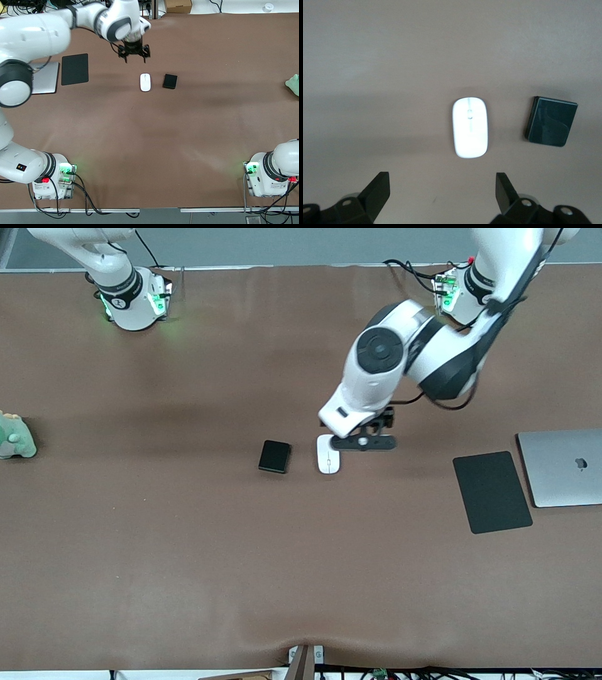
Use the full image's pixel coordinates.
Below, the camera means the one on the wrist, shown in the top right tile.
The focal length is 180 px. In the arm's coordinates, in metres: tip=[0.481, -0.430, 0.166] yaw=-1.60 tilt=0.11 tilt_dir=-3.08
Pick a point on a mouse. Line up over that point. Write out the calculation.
Mouse: pixel (470, 127)
Where the gripper would land: (447, 129)
Gap right in the picture ~ 0.041 m
Gap up in the picture ~ 0.009 m
Picture right, in the arm's axes = (cos(yaw), sin(yaw)) = (cos(-1.60), sin(-1.60)) = (-0.029, -1.000)
Picture up, in the arm's axes = (-sin(yaw), cos(yaw)) = (1.000, -0.029)
Move = gap right * picture right + gap up * picture up = 0.041 * (-0.029, -1.000) + 0.009 * (1.000, -0.029) = (0.008, -0.041) m
Target = tip + move = (0.481, -0.430) + (0.008, -0.041) = (0.489, -0.471) m
Distance to move = sqrt(0.008**2 + (-0.041)**2) = 0.042 m
Lined up before the move (within 0.02 m)? 0.042 >= 0.02, so no
